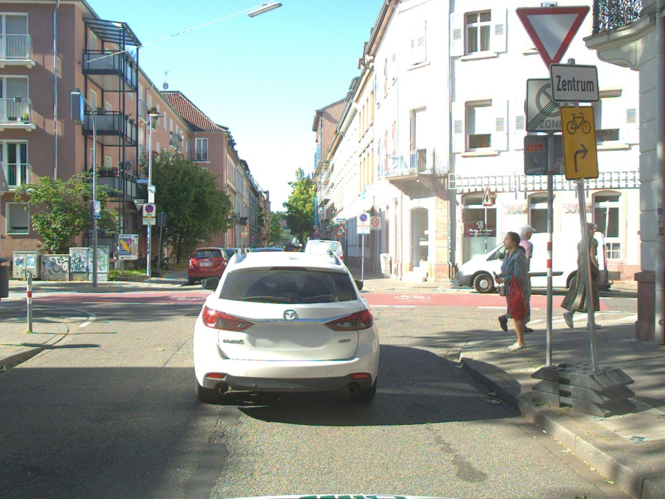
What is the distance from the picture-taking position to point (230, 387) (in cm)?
575

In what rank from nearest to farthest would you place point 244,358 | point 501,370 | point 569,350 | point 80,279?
point 244,358, point 501,370, point 569,350, point 80,279

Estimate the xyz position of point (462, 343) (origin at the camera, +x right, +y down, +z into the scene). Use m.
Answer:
(2.06, 1.42, 10.71)

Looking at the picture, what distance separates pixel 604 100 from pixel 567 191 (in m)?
21.3

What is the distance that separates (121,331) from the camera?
1175cm

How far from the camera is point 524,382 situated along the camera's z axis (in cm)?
738

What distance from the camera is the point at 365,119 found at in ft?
143

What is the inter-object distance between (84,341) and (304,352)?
6014 millimetres

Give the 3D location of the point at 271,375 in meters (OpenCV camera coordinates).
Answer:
(-0.52, 1.01, 5.66)

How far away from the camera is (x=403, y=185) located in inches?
1148

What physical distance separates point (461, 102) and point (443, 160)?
233 cm

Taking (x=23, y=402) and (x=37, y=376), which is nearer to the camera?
(x=23, y=402)

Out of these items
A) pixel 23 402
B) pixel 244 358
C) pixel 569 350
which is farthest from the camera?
pixel 569 350

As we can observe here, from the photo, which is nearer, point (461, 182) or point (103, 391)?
point (103, 391)

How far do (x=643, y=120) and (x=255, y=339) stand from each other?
6795mm

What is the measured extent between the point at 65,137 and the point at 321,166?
48.0 meters

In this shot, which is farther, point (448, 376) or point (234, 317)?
point (448, 376)

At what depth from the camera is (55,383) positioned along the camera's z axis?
25.1 feet

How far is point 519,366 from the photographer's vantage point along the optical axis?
8.14 m

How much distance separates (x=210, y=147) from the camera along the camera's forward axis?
219ft

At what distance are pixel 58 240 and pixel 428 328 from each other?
21.2 meters

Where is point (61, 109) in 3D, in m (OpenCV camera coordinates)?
(-12.57, -6.17, 30.79)

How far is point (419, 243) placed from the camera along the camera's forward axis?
2932cm
